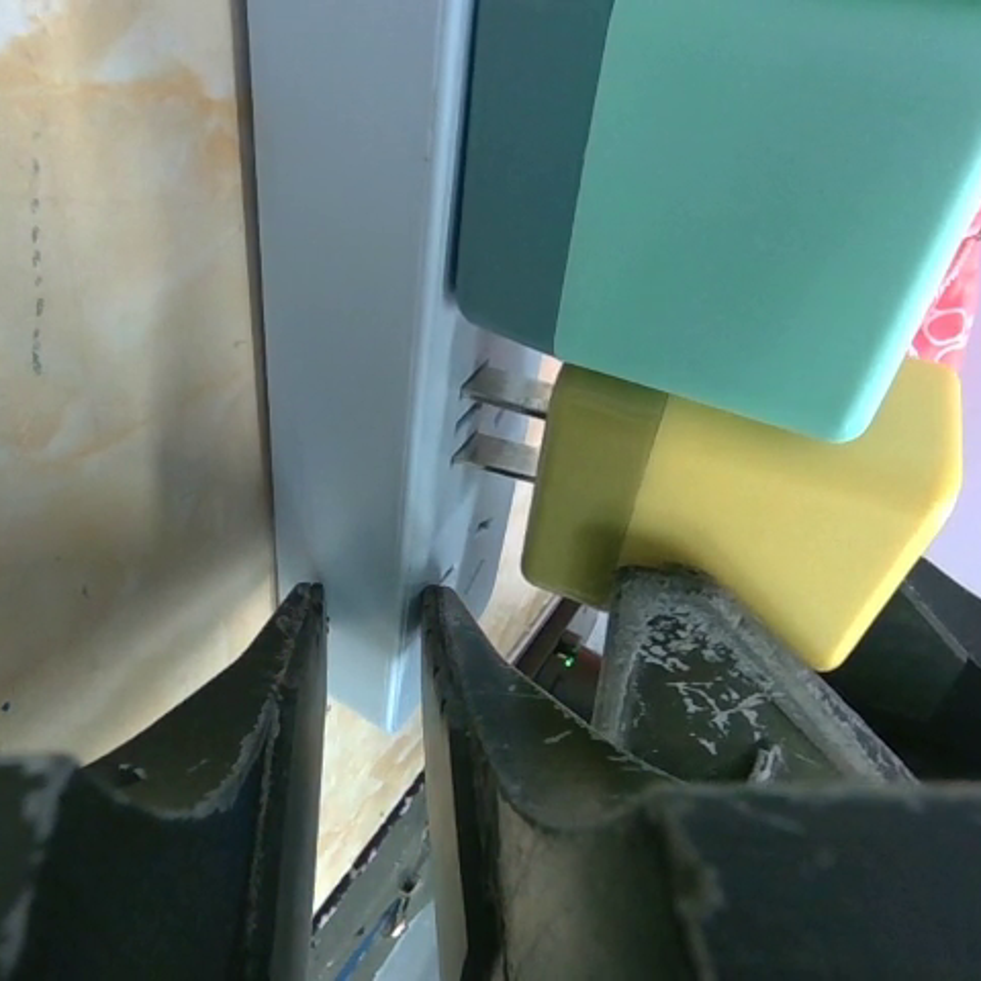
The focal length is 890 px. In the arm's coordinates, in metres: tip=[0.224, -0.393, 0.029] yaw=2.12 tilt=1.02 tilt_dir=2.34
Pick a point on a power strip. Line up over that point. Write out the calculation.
Power strip: pixel (391, 520)
Going straight down, the gripper lands at: (372, 605)
Gap right in the image ~ -0.005 m, after correcting for the viewing angle (in raw pixels, the point is right of the landing spot)
Gap up in the image ~ 0.025 m
Image right, in the arm's axes = (cos(yaw), sin(yaw)) = (cos(2.12), sin(2.12)) = (-0.522, 0.853)
Image up, in the arm's axes = (-sin(yaw), cos(yaw)) = (-0.853, -0.522)
Move = gap right * image right + gap up * image up = -0.005 * (-0.522, 0.853) + 0.025 * (-0.853, -0.522) = (-0.019, -0.017) m
Goal = tip + move = (0.224, -0.393) + (-0.019, -0.017) = (0.205, -0.410) m
Distance to move = sqrt((-0.019)**2 + (-0.017)**2) = 0.025 m
Lined up before the move (within 0.02 m)? 0.025 >= 0.02, so no
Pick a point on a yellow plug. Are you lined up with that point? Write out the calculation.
Yellow plug: pixel (679, 485)
Going straight down, the gripper lands at: (372, 605)
Gap right in the image ~ 0.001 m
Gap up in the image ~ 0.043 m
Image right, in the arm's axes = (cos(yaw), sin(yaw)) = (cos(2.12), sin(2.12)) = (-0.522, 0.853)
Image up, in the arm's axes = (-sin(yaw), cos(yaw)) = (-0.853, -0.522)
Move = gap right * image right + gap up * image up = 0.001 * (-0.522, 0.853) + 0.043 * (-0.853, -0.522) = (-0.037, -0.022) m
Goal = tip + move = (0.224, -0.393) + (-0.037, -0.022) = (0.187, -0.415) m
Distance to move = sqrt((-0.037)**2 + (-0.022)**2) = 0.043 m
Lined up (within 0.02 m)? 0.043 >= 0.02, so no
